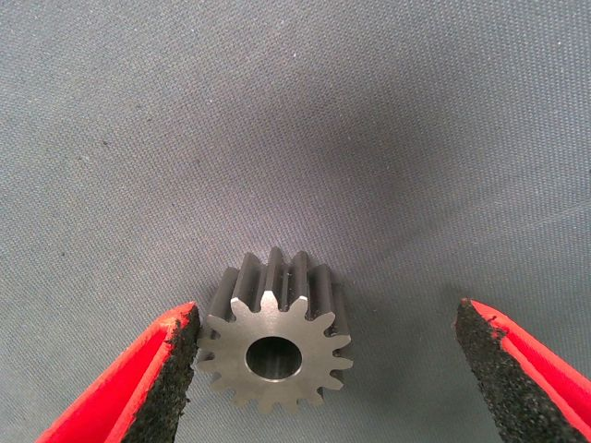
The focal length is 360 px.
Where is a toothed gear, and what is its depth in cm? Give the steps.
Location: (255, 359)
Opposite edges: (270, 253), (276, 402)
Span in pixels = √((276 − 270)² + (402 − 253)²) = 149 px
Physical span ≈ 4.1 cm
Depth = focal length × physical span ÷ span in pixels = 360 × 4.1 ÷ 149 = 9.9 cm
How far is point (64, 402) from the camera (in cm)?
13.4
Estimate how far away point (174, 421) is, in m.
0.08
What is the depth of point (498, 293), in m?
0.11
